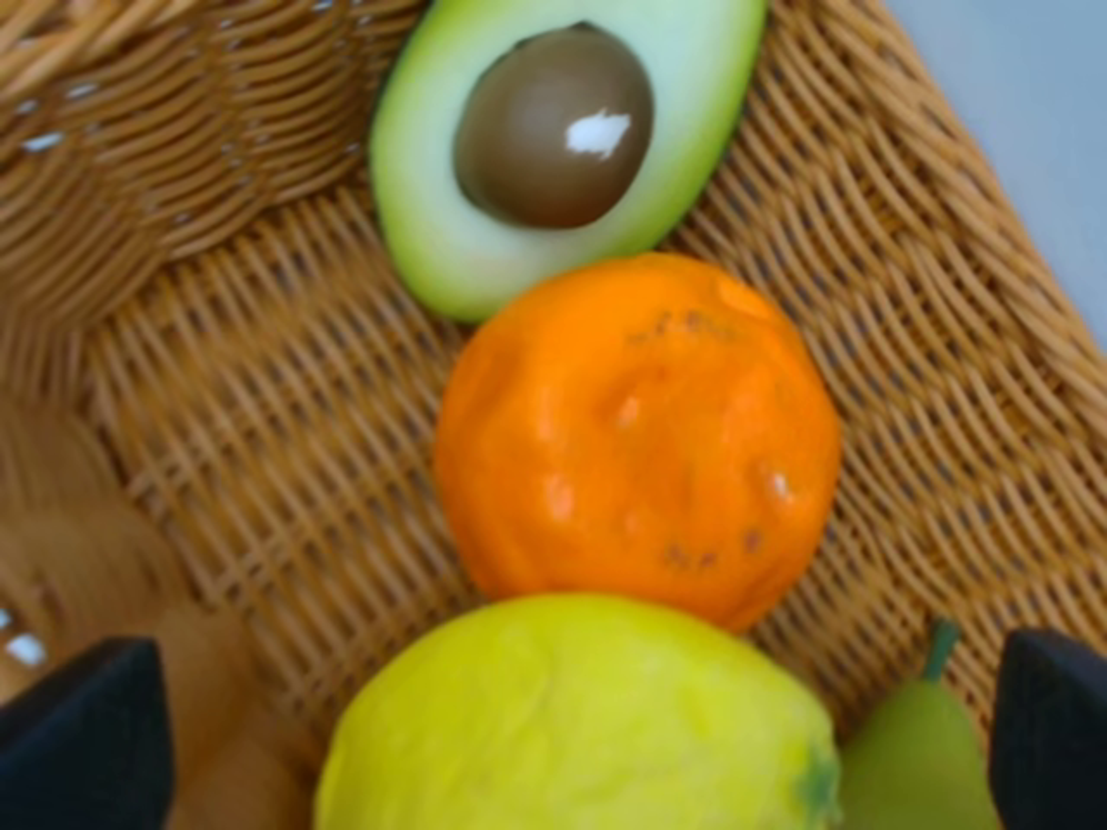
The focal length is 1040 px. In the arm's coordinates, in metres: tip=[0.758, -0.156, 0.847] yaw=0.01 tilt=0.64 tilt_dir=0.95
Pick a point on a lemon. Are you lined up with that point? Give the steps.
Lemon: pixel (580, 718)
Going straight down, the gripper lands at: (455, 649)
Error right in the picture: about 0.012 m
Error up in the picture: about -0.008 m
Picture right, in the arm's axes = (cos(yaw), sin(yaw)) = (cos(0.01), sin(0.01)) = (1.000, 0.010)
Picture up, in the arm's axes = (-sin(yaw), cos(yaw)) = (-0.010, 1.000)
Move = error right * picture right + error up * picture up = 0.012 * (1.000, 0.010) + (-0.008) * (-0.010, 1.000) = (0.012, -0.008) m
Goal = tip + move = (0.758, -0.156) + (0.012, -0.008) = (0.770, -0.164) m
Distance to move = sqrt(0.012^2 + (-0.008)^2) = 0.014 m
Lined up (within 0.02 m)? 0.014 < 0.02, so yes
